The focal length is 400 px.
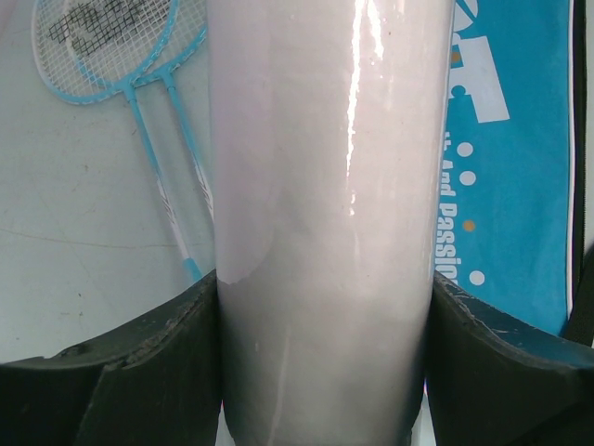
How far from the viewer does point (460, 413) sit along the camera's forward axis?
91mm

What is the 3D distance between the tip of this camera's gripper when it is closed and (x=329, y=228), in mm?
65

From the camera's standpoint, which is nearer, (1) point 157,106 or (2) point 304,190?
(2) point 304,190

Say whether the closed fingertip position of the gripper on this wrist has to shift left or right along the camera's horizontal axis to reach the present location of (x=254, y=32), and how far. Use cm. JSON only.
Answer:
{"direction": "left", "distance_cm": 2.0}

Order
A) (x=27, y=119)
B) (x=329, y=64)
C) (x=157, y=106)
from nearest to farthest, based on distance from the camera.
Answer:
(x=329, y=64) → (x=157, y=106) → (x=27, y=119)

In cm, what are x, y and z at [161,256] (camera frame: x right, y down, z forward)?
(-12.2, 3.1, 37.5)

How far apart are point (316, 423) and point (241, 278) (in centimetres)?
3.9

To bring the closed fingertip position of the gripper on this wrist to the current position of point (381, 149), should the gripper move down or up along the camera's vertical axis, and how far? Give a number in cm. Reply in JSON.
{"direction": "up", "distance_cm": 3.4}

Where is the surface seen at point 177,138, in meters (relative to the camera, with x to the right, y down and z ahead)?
(-0.117, -0.083, 0.405)

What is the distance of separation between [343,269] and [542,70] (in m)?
0.31

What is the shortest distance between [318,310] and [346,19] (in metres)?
0.06

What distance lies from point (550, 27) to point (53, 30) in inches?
21.03

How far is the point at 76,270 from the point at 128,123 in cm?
15.7

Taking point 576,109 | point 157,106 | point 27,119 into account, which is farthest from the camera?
point 27,119

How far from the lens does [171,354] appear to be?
0.09 meters

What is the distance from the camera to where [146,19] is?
0.45 metres

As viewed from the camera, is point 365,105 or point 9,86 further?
point 9,86

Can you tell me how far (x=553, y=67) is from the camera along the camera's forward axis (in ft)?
0.98

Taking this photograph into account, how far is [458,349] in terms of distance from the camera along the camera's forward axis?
3.61 inches

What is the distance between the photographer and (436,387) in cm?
11.0

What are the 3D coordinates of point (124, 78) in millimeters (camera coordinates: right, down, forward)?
(-181, -153, 438)

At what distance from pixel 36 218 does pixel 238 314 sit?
0.42 m

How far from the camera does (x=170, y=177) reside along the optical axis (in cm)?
39.6

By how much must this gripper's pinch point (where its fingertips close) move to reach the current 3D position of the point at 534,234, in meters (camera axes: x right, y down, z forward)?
(0.157, -0.010, 0.119)

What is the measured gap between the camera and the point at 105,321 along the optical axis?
37.5 centimetres

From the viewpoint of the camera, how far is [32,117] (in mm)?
474

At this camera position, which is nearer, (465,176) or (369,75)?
(369,75)
